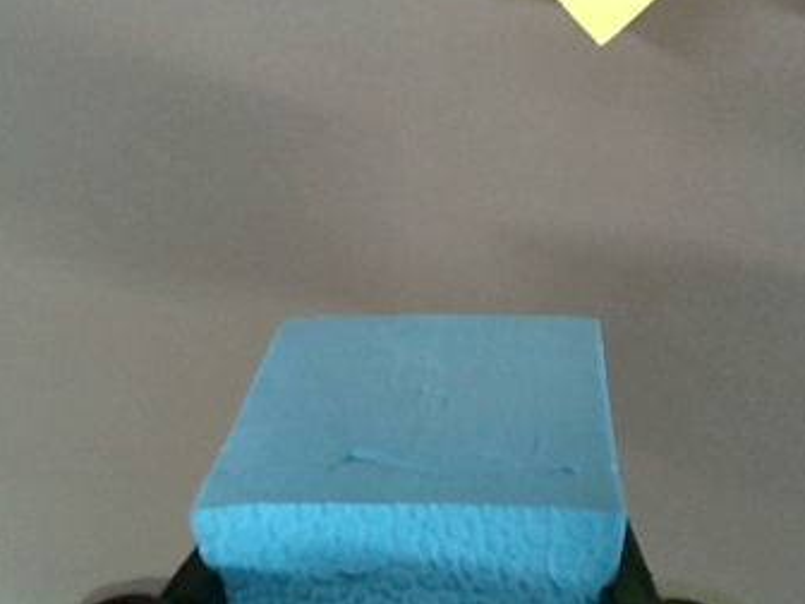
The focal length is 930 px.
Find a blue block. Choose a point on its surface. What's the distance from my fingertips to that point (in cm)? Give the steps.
Where the fingertips would meet: at (426, 567), depth ≈ 16.4 cm
Blue block: at (410, 516), depth ≈ 12.2 cm
Forward = object depth − fingertip depth = 12.2 − 16.4 = -4.2 cm
Right of the fingertips ≈ 0.1 cm
Down from the fingertips ≈ -2.3 cm
Total distance = √(forward² + right² + down²) = √((-4.2)² + 0.1² + (-2.3)²) = 4.8 cm
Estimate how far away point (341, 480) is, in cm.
12.7
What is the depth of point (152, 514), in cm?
34.7
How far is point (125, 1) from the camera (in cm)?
28.4
